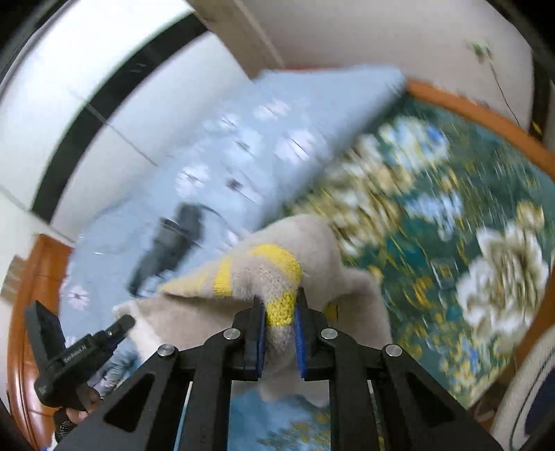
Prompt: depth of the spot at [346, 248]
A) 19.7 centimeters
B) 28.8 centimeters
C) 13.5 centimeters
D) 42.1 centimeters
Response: D) 42.1 centimeters

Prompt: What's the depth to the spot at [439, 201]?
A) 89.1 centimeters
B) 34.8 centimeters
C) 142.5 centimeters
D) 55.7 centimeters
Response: B) 34.8 centimeters

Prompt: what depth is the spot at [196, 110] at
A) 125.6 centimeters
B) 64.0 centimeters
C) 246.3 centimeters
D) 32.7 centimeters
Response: A) 125.6 centimeters

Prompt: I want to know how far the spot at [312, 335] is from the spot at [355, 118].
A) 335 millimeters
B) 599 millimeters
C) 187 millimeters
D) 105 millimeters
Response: B) 599 millimeters

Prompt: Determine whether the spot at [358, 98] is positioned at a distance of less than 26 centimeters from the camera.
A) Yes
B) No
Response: B) No

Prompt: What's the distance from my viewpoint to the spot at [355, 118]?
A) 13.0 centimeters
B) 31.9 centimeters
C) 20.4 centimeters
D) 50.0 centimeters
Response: D) 50.0 centimeters

